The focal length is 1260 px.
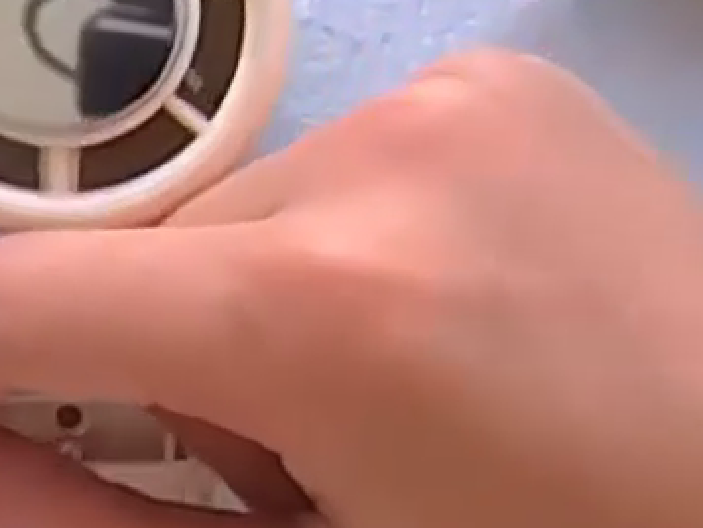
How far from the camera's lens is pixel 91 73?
0.155 m

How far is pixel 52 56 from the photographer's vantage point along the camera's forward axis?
154 mm

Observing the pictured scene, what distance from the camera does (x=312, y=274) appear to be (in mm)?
124

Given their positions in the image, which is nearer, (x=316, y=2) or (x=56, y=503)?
(x=56, y=503)

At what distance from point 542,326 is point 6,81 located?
0.231ft

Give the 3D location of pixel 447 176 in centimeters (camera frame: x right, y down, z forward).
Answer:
(1.0, -0.9, 13.3)

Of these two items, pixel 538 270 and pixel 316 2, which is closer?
pixel 538 270

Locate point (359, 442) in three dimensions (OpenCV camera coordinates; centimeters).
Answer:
(0.1, 1.8, 13.0)

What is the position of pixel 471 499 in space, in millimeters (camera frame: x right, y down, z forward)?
(13, 25, 132)

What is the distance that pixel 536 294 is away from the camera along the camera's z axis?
0.431ft

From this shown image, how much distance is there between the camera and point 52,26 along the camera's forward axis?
0.503 ft

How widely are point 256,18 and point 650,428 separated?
0.227 feet

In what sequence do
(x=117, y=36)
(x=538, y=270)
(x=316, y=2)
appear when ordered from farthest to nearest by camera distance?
(x=316, y=2)
(x=117, y=36)
(x=538, y=270)

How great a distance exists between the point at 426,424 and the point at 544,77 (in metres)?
0.053

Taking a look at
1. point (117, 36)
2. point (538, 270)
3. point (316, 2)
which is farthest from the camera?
point (316, 2)

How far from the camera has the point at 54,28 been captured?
154 mm

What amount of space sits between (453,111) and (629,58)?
8.9cm

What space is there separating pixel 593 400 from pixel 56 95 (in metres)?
0.074

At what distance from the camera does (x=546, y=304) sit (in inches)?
5.18

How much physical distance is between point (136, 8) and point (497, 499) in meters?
0.073

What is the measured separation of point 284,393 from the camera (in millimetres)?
128

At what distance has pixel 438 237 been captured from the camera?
0.129 m
